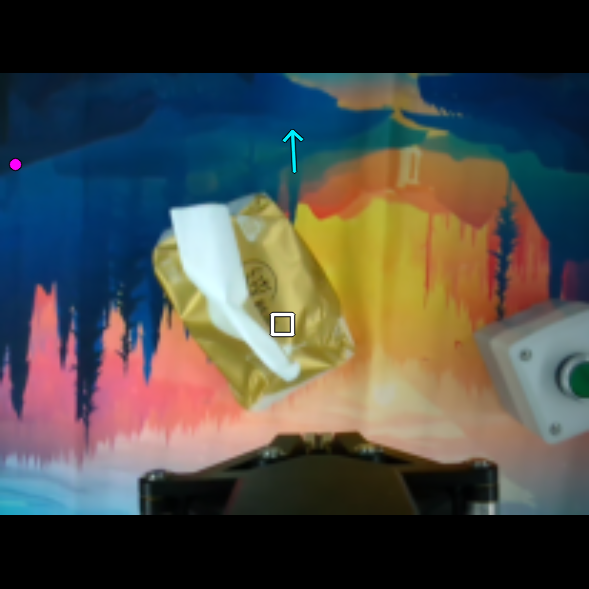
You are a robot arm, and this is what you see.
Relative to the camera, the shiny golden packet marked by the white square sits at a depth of 35.7 cm.
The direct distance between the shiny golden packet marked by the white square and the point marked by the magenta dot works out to 22.8 cm.
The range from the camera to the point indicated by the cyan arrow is 40.7 cm.
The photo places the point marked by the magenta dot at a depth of 40.9 cm.
